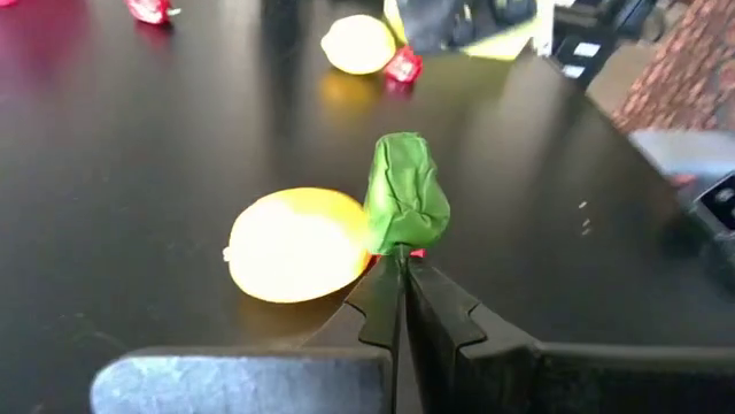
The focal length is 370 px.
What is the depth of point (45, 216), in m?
0.206
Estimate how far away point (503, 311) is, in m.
0.232
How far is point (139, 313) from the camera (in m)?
0.184
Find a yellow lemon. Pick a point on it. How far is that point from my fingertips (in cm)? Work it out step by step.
Where the fingertips would meet: at (404, 275), depth ~ 11.0 cm
Yellow lemon: at (296, 257), depth ~ 17.4 cm
Ahead = object depth - fingertip depth = 17.4 - 11.0 = 6.4 cm
Right of the fingertips ~ -4.4 cm
Down from the fingertips ~ 0.3 cm
Straight-line distance = sqrt(ahead**2 + right**2 + down**2) = sqrt(6.4**2 + (-4.4)**2 + 0.3**2) = 7.8 cm
